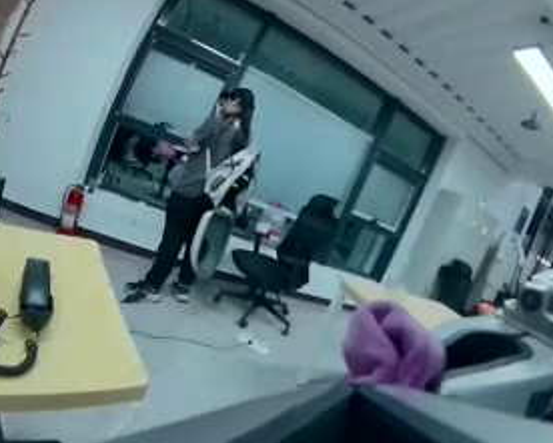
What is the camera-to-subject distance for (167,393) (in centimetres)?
132.8

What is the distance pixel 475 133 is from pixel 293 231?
256.9cm

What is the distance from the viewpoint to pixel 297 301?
302.2 cm

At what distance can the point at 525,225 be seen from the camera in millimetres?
3774

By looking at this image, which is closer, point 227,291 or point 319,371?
point 319,371

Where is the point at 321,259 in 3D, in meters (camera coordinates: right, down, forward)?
(0.511, 0.439, 3.450)

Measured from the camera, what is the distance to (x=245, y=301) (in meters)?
2.608

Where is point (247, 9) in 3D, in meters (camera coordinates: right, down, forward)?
(-0.356, -2.024, 2.658)

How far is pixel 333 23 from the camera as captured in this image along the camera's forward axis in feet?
8.120

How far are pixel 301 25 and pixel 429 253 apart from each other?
273.0cm

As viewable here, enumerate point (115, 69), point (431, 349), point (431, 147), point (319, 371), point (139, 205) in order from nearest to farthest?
point (431, 349)
point (319, 371)
point (115, 69)
point (139, 205)
point (431, 147)

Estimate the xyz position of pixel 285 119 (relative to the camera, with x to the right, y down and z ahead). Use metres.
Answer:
(0.069, -1.020, 2.988)

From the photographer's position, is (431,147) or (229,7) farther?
(431,147)

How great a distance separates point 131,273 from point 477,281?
3.948 meters

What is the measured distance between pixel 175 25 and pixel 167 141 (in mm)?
1069

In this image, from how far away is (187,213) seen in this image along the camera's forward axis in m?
2.131

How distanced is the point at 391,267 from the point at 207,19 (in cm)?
343.2

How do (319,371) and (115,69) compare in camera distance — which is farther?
(115,69)

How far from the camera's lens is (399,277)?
11.207 feet

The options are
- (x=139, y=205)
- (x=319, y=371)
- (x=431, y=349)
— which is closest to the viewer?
(x=431, y=349)

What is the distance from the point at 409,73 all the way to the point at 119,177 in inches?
117.65

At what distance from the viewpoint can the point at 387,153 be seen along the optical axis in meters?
3.288

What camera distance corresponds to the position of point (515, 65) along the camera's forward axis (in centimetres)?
184.8
